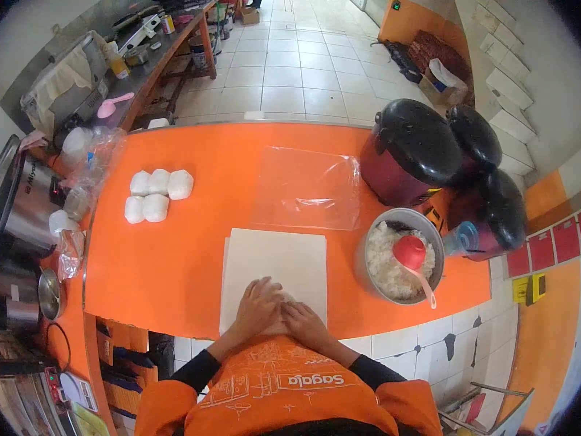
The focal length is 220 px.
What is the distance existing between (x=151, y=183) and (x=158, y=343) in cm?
106.7

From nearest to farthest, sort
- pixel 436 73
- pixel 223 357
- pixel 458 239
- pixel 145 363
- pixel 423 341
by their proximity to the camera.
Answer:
pixel 223 357
pixel 458 239
pixel 145 363
pixel 423 341
pixel 436 73

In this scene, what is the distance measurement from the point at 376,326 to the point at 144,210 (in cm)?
72.9

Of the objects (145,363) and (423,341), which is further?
(423,341)

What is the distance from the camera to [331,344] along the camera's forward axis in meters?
0.418

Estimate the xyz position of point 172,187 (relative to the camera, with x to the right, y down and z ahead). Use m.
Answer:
(-0.337, -0.087, 0.569)

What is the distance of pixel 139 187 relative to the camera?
547mm

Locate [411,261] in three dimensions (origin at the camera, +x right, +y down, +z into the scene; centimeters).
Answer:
(30.3, 10.8, 49.0)

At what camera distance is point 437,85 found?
191.1 centimetres

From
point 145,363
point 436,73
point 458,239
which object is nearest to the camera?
point 458,239

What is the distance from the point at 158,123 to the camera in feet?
2.238

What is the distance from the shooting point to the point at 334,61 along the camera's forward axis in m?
2.127

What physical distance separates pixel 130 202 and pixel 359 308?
697mm

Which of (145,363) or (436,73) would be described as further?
(436,73)

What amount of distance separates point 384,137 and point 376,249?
0.901 feet

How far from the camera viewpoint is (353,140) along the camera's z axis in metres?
0.714

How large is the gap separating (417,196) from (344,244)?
0.240 metres

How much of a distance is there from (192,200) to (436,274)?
692 mm

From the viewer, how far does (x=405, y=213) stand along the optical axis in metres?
0.519

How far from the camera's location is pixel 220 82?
71.28 inches

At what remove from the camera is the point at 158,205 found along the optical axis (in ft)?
1.804

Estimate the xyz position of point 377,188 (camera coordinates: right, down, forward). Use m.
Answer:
(0.245, -0.082, 0.591)
